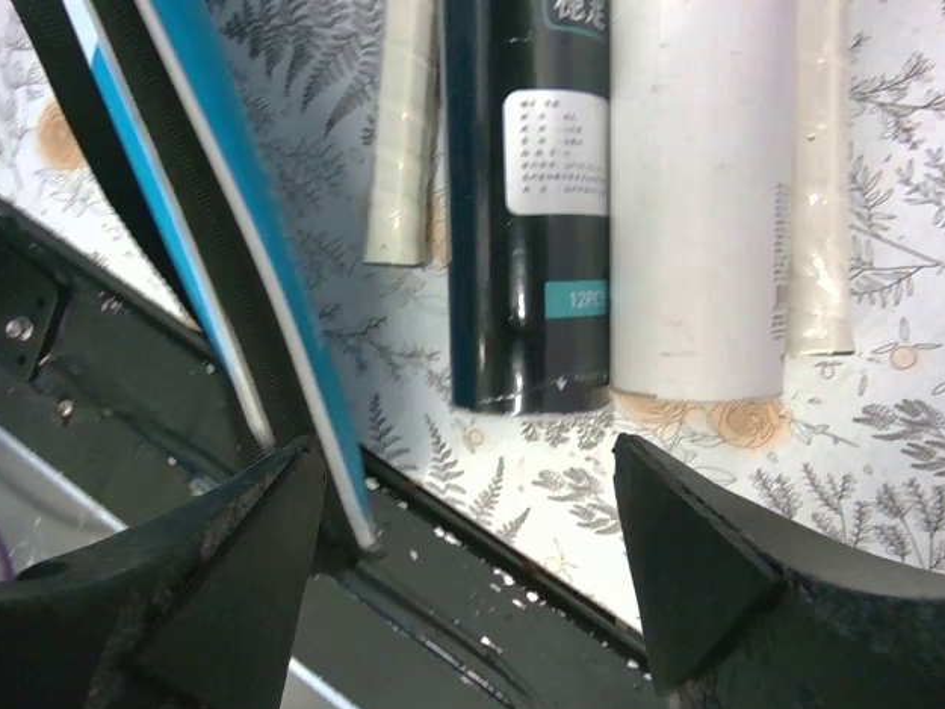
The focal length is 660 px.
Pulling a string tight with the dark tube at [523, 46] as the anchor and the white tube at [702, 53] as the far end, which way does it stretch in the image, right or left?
right
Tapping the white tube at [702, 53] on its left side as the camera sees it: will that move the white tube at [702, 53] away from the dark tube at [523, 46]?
yes
